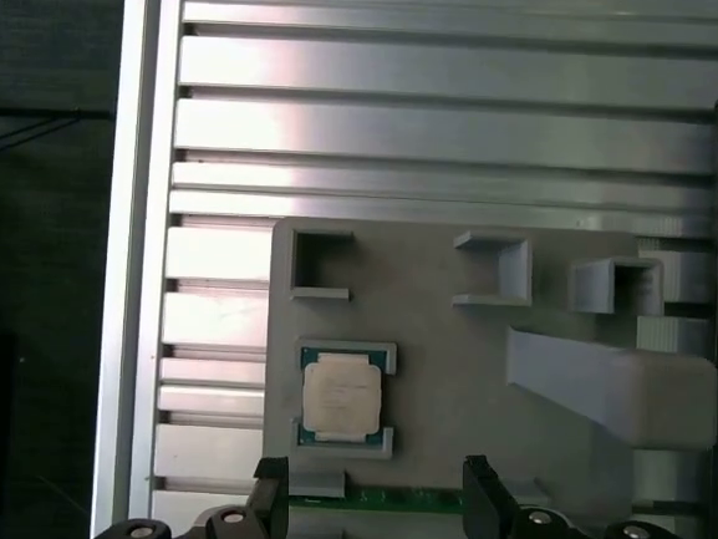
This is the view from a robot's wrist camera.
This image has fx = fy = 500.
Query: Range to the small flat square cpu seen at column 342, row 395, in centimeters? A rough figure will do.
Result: 27 centimeters.
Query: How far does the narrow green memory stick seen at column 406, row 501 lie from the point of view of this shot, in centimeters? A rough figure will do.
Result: 27 centimeters.
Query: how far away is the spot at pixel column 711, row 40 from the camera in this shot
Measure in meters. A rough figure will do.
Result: 0.31 meters.
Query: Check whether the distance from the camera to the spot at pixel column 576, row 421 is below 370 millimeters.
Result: Yes.
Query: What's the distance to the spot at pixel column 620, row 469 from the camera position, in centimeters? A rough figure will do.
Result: 29 centimeters.
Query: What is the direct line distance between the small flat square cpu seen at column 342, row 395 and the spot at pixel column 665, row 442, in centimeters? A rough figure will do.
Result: 16 centimeters.
